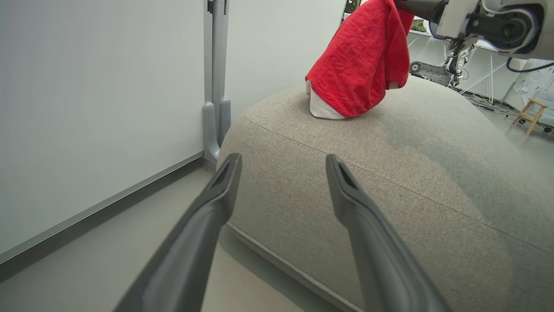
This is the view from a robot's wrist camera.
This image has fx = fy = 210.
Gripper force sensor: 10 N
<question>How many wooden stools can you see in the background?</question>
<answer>One stool.</answer>
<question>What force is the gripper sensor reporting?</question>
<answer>The gripper force sensor reads 10 N.</answer>
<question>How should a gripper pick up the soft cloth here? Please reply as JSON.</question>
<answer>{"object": "cloth", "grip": "pinch a fold gently", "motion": "lift slowly", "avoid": "snagging or tugging the fabric"}</answer>
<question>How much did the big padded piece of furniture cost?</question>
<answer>Can't tell from the photo.</answer>
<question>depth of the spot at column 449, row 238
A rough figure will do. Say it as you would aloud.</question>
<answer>Nine inches</answer>
